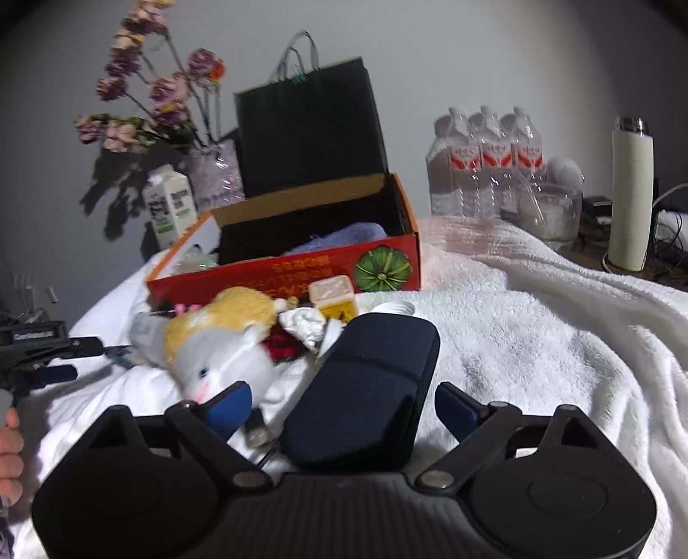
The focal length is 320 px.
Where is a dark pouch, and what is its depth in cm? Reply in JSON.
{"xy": [357, 418], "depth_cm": 15.7}
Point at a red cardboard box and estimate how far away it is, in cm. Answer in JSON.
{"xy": [385, 265], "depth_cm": 30.9}
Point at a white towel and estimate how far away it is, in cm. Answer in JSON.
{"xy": [538, 333], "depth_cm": 21.8}
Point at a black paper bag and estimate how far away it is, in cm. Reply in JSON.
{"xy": [311, 127], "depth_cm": 46.3}
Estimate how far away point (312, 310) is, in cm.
25.2
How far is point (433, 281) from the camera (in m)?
0.320
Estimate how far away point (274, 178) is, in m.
0.516
